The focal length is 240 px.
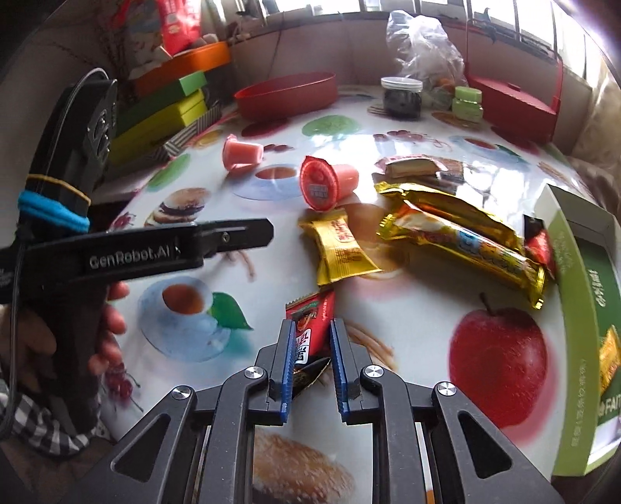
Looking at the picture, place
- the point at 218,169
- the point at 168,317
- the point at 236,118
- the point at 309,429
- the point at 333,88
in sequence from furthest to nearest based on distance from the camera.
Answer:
the point at 236,118 → the point at 333,88 → the point at 218,169 → the point at 168,317 → the point at 309,429

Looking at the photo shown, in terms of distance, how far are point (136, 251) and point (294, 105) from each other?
15.59 inches

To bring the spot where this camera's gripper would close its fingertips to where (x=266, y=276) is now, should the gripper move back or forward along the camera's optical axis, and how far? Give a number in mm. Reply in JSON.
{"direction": "forward", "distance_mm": 42}

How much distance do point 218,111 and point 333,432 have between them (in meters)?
0.66

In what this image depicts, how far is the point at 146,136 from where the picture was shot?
394 mm

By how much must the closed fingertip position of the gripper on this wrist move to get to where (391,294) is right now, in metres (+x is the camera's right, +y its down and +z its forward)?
(0.051, -0.017, 0.016)

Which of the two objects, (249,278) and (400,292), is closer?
(400,292)

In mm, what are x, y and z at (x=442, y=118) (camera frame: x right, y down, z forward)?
(224, -245, 300)

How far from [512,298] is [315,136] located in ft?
0.97

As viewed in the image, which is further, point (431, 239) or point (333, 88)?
point (333, 88)

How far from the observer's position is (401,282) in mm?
149

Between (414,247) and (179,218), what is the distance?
0.24 meters

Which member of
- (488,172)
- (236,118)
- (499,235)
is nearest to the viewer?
(499,235)

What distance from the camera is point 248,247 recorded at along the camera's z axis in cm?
13.9

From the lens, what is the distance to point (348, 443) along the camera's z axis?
0.10 m

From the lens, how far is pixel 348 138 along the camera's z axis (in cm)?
27.8

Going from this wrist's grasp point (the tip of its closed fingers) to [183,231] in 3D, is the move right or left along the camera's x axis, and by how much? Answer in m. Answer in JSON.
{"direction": "left", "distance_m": 0.049}

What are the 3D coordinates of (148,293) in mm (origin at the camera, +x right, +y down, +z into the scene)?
(-147, 27, 182)

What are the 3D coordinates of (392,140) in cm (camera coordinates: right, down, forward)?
(10.6, -15.7, 26.1)

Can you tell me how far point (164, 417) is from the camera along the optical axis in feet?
0.17

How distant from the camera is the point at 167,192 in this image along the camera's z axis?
286mm

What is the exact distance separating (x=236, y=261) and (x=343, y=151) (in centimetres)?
18.0

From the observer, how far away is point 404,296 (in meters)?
0.14

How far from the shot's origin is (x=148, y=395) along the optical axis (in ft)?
0.41

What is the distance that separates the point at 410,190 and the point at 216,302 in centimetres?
16.7

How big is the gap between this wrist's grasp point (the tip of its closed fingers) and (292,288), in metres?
0.04

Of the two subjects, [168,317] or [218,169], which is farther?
[218,169]
